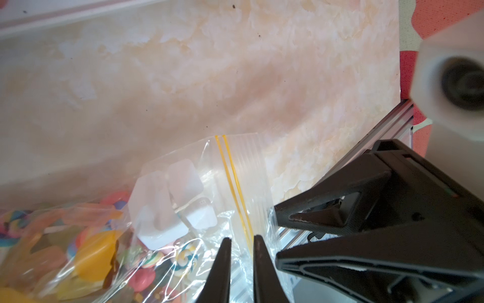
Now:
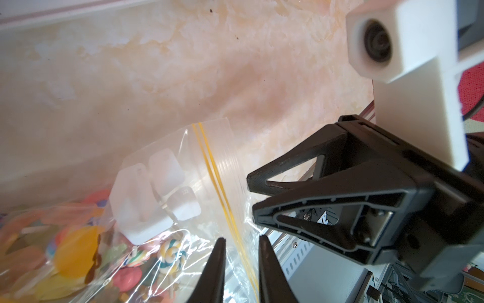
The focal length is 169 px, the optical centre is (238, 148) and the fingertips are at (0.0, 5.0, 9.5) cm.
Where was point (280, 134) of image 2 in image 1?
[297, 137]
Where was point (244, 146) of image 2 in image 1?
[260, 150]
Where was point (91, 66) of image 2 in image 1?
[112, 65]
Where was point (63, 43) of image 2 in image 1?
[85, 42]
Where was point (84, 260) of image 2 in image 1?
[102, 264]
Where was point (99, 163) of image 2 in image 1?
[117, 162]
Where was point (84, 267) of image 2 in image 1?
[102, 270]
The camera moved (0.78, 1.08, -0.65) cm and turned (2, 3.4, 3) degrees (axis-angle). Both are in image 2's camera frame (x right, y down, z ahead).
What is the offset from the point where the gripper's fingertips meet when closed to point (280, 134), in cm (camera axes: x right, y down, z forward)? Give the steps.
In image 1: (297, 137)
Lens distortion: small
Corrected for the turn = (297, 137) rotated by (-2, -3.4, -3) degrees = (285, 140)
Shift in y = 140 - 134 = 6 px, too small to triangulate
Depth ≈ 25.9 cm
Right of the camera = (x - centre x) · depth / focal length = (280 - 238) · 25.9 / 169 = 6.4 cm
Down from the camera = (y - centre y) · depth / focal length = (134 - 148) · 25.9 / 169 = -2.1 cm
Offset = (right, down, depth) - fingertips = (6.4, -2.1, 25.9) - (0.0, 5.0, 9.5) = (6.4, -7.1, 16.4) cm
Between the fingers? no
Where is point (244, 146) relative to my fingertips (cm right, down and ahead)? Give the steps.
In image 1: (260, 150)
Lens distortion: small
Corrected for the turn = (260, 150) rotated by (-2, -3.4, -3) degrees = (250, 155)
Shift in y = 155 - 146 = 9 px, too small to triangulate
Depth ≈ 22.6 cm
Right of the camera = (x - centre x) · depth / focal length = (244 - 238) · 22.6 / 169 = 0.8 cm
Down from the camera = (y - centre y) · depth / focal length = (146 - 148) · 22.6 / 169 = -0.3 cm
Offset = (right, down, depth) - fingertips = (0.8, -0.3, 22.6) - (0.0, 5.0, 9.5) = (0.8, -5.3, 13.1) cm
Between the fingers? no
